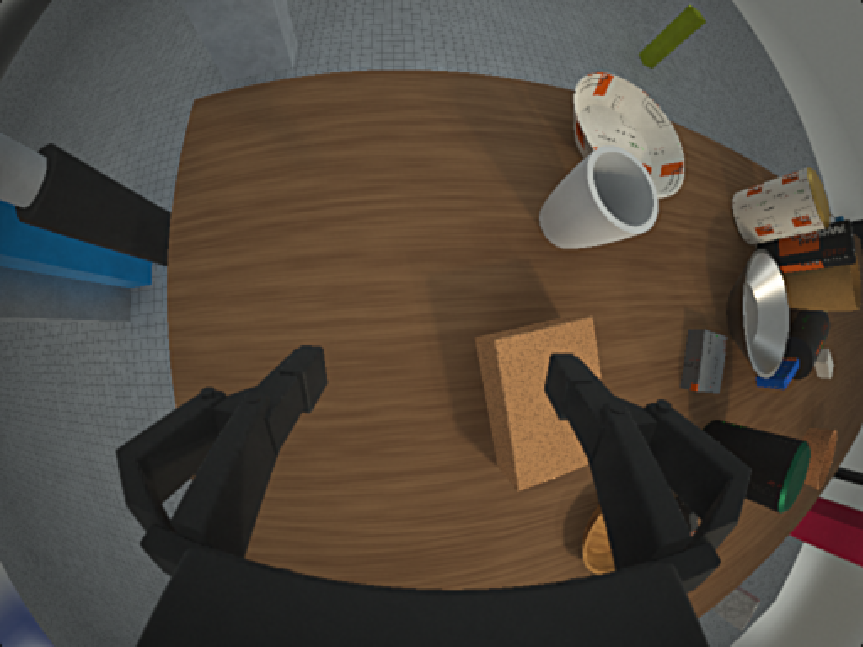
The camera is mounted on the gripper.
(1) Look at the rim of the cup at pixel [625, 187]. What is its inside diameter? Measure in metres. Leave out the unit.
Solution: 0.046
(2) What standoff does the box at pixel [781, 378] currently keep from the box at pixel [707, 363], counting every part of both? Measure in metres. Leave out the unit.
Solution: 0.127
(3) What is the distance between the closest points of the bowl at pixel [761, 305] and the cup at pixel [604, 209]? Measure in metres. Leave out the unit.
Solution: 0.168
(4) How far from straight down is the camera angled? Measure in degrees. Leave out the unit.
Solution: 8
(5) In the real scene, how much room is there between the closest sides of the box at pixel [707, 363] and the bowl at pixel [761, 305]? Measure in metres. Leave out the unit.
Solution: 0.016
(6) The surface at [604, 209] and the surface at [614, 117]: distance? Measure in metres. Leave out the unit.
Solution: 0.173
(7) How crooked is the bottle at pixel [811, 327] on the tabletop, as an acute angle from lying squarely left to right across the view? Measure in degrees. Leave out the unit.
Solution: 24
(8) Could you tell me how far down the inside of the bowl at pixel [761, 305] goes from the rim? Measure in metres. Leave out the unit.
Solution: 0.034
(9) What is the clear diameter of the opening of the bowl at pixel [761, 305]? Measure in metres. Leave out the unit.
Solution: 0.129
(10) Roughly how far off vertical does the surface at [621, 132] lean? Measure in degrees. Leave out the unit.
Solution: 90
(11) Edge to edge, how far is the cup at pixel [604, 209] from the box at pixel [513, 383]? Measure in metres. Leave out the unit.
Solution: 0.046
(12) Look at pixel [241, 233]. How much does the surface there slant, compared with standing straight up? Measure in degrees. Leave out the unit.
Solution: 90
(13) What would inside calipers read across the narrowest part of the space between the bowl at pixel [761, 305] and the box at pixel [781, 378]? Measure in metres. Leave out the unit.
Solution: 0.023
